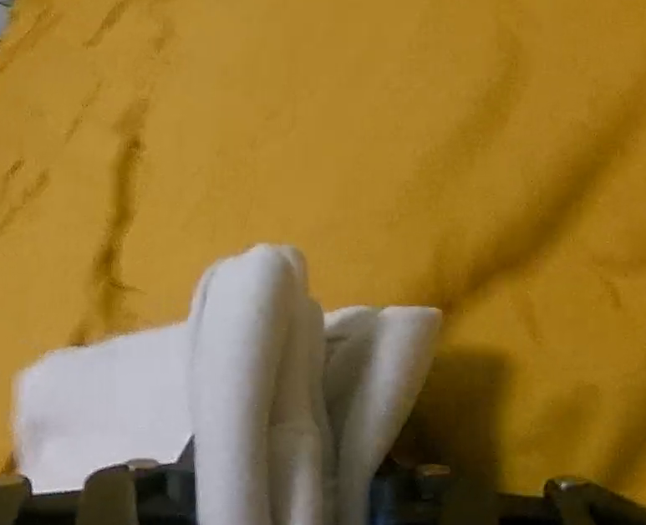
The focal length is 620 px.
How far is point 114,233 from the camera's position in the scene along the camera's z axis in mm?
356

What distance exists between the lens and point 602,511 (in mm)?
79

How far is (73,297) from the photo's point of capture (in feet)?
1.175

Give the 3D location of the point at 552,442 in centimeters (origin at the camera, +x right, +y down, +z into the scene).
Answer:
(5.1, 3.9, 12.7)

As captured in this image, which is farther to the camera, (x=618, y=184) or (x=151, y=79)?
(x=151, y=79)

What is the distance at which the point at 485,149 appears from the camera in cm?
17.8

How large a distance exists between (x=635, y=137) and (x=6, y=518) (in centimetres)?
14.9

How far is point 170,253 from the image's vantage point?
0.293 meters

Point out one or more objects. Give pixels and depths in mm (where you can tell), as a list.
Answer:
- bedspread (546, 62): 173 mm
- garment (261, 381)

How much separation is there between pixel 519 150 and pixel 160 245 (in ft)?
0.638

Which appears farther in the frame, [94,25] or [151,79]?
[94,25]

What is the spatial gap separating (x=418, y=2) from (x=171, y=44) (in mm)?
267

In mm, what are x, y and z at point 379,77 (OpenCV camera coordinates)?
(22, -72, 239)

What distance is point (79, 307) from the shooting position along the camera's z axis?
34.4cm

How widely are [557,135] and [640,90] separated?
0.026 m

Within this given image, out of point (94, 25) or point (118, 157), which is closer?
point (118, 157)

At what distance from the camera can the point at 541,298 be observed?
14.5 centimetres

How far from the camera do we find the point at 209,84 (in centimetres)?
35.8
